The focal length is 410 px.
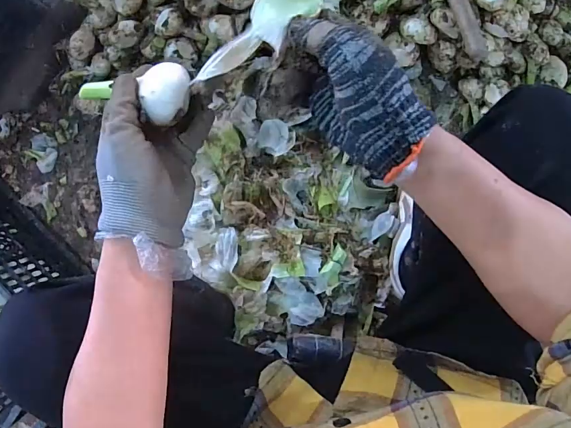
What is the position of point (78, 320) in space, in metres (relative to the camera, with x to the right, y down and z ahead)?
(-0.160, 0.080, 0.284)

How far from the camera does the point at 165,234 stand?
28.0 centimetres

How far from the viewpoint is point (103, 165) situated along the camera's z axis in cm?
26.2

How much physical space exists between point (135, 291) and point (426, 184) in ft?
0.672

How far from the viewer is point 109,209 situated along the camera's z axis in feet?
0.862

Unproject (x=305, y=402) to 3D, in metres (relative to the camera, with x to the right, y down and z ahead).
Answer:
(0.021, 0.166, 0.340)

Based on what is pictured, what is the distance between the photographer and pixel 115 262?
264 millimetres

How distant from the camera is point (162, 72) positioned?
27.5cm

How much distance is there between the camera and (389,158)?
25.3 centimetres

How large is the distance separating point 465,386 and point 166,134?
0.340 meters

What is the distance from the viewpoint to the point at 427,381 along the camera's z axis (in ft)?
1.102

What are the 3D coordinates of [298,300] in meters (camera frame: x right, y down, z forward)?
(0.021, 0.132, 0.629)

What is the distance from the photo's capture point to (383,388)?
329mm

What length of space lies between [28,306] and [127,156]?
15.4cm

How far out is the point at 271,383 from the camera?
38.0cm

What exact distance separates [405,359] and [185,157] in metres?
0.262
